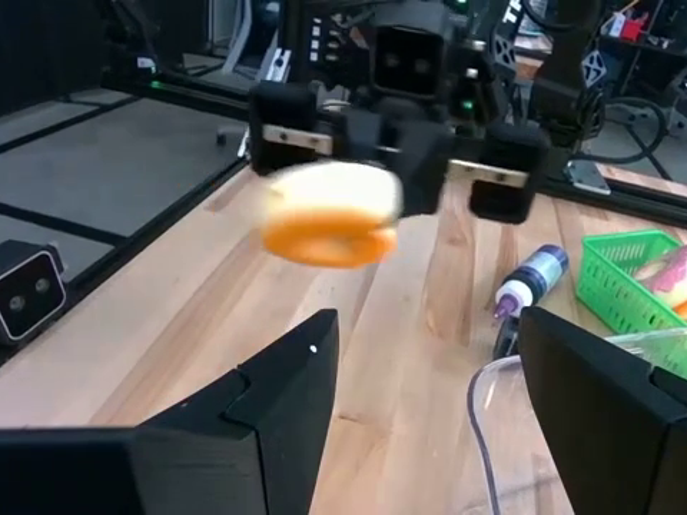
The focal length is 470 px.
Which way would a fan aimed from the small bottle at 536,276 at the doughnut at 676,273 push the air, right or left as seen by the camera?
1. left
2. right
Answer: 2. right
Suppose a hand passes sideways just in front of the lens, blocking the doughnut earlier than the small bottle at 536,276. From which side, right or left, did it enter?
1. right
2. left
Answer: 1. right
